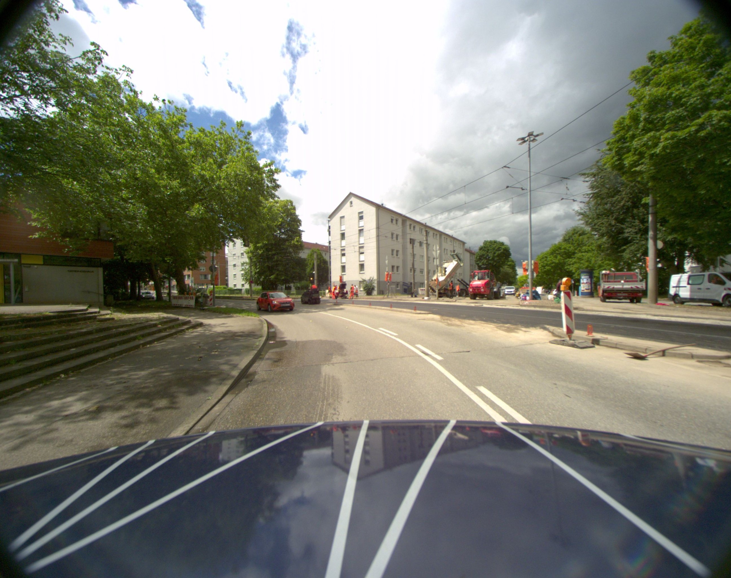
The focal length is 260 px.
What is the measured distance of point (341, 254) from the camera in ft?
144

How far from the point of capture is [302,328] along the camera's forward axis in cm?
1104

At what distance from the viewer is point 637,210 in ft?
90.9

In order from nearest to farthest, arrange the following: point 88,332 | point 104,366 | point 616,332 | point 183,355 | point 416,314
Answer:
point 104,366 → point 183,355 → point 88,332 → point 616,332 → point 416,314

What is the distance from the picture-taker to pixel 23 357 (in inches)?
192

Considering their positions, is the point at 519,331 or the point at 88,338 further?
the point at 519,331

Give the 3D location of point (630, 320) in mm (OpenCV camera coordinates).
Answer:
(9917, 1070, 9665)

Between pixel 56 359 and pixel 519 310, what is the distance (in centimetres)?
1724

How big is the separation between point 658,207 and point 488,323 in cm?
1654

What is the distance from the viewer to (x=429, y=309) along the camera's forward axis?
16295 mm

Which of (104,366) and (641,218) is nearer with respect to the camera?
(104,366)

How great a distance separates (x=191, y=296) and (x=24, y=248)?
9.47 metres

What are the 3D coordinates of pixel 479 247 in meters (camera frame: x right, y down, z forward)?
(31.13, -12.33, 71.07)

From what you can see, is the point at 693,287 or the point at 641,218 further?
the point at 641,218

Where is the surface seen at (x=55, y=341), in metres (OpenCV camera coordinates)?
(-7.03, 1.13, 5.80)

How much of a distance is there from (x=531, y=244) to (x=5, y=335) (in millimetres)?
24894

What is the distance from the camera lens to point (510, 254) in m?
70.3

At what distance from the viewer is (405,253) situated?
47357 millimetres

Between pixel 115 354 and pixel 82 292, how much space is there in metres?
19.9

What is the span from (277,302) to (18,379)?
536 inches

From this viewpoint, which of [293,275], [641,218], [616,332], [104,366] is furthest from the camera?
[293,275]

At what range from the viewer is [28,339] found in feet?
18.4

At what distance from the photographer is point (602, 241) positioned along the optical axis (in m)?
34.1
